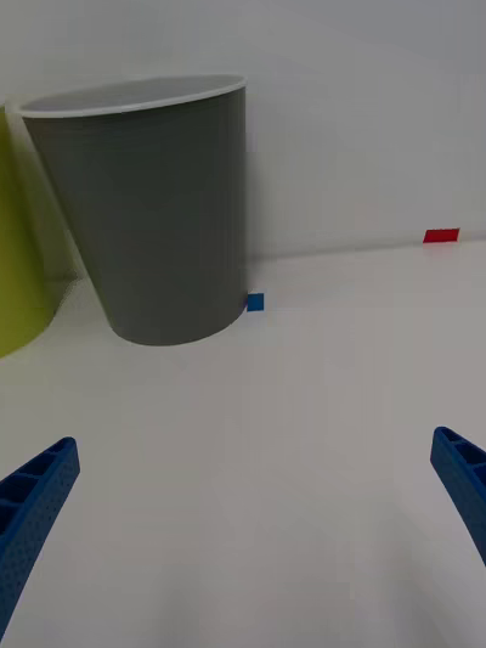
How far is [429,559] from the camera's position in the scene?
271 mm

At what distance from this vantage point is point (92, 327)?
529mm

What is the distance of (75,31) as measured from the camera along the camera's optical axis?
0.479 m

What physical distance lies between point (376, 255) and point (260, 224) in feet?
0.501

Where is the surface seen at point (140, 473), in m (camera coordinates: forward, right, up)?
(0.348, -0.074, -0.108)

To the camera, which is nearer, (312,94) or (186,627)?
(186,627)

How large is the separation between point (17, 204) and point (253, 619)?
41.4cm

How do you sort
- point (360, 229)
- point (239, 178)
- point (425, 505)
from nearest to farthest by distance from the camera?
point (425, 505) → point (239, 178) → point (360, 229)

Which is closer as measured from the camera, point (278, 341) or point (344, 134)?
point (278, 341)

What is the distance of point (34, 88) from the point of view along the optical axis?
1.669 ft

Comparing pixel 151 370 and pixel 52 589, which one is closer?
pixel 52 589

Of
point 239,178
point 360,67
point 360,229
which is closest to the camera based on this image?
point 239,178

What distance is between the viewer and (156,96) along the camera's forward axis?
473 millimetres

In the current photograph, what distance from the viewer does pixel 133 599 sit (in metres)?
0.272

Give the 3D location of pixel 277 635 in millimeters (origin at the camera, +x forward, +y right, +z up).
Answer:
(248, 18, -161)

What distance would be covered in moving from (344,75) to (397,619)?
497 mm

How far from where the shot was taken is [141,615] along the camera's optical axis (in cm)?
26.3

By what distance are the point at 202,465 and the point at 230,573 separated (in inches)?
3.34

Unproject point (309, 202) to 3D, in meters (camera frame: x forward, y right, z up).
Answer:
(0.590, 0.082, 0.151)

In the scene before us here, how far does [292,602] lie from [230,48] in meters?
0.498

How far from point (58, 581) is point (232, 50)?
1.623 feet

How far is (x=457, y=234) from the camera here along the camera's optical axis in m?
0.617

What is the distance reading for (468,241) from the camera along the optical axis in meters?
0.617
